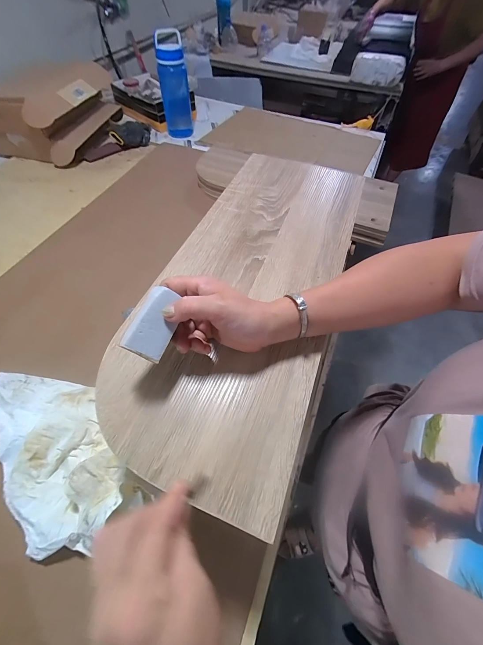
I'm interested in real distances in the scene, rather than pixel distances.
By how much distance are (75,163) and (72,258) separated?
467mm

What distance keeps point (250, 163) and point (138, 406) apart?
1.626ft

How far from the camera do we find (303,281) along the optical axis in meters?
0.369

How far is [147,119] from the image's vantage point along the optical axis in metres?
1.126

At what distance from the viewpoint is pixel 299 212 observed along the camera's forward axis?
456 millimetres

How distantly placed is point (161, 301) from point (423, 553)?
283 mm

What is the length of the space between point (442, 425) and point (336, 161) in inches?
49.05

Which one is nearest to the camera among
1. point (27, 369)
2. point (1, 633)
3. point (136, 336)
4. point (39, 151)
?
point (136, 336)

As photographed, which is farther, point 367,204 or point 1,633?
point 367,204

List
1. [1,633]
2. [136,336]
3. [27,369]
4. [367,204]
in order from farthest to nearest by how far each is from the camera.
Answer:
1. [367,204]
2. [27,369]
3. [1,633]
4. [136,336]

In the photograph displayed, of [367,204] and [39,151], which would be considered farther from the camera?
[39,151]

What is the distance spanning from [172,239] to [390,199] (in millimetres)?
628

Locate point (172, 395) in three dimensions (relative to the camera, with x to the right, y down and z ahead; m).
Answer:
(-0.072, 0.076, 0.277)

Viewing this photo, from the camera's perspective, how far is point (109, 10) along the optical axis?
1.200 meters

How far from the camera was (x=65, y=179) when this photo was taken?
87.4 cm

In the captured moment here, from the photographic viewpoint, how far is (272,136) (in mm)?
1065

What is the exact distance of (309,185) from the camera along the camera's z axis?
50.4 cm

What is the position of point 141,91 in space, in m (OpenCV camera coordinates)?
(-0.435, -1.002, 1.151)

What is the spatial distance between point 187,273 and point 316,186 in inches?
12.54

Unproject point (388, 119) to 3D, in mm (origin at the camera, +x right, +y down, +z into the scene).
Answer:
(936, -1292, 1684)

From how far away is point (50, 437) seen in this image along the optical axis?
40.6 cm

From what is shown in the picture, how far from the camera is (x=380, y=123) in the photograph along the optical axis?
172.3 cm

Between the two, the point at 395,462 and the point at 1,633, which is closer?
the point at 395,462
